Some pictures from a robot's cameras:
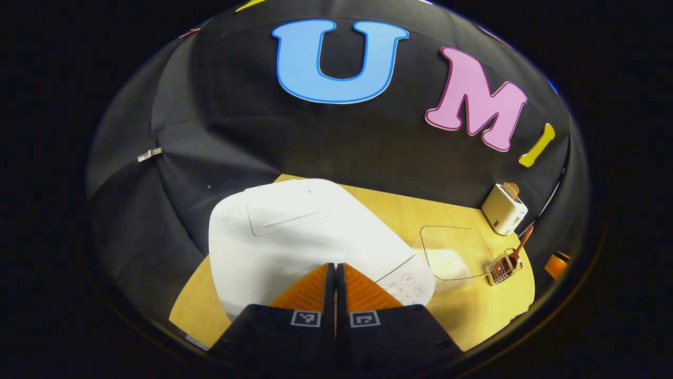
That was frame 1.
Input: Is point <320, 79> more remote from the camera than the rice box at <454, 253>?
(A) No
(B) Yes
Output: (A)
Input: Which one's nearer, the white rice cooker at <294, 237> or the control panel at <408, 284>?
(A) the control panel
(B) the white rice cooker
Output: (A)
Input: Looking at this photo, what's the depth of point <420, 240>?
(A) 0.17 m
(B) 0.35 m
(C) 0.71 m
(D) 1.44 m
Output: (B)
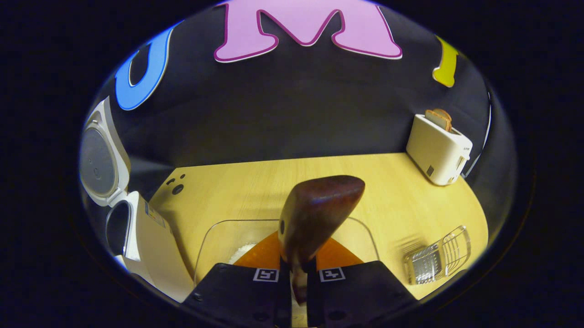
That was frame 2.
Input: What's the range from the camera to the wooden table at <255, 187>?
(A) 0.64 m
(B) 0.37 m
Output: (B)
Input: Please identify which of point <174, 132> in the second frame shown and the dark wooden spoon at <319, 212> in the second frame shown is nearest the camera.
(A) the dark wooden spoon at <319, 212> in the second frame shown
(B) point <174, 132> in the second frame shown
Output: (A)
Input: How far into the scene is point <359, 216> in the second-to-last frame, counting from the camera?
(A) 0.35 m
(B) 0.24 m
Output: (B)
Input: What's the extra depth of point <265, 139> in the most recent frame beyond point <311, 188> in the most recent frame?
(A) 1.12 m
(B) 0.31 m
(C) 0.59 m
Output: (B)
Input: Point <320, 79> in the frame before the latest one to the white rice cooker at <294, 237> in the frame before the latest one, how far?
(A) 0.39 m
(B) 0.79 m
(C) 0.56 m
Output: (A)
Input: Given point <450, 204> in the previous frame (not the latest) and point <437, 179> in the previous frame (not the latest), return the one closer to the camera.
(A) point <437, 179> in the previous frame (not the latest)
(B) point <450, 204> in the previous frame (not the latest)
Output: (A)
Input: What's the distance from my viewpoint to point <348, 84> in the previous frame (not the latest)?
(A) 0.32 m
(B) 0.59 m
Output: (A)
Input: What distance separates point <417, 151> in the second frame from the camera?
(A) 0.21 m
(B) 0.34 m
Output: (B)
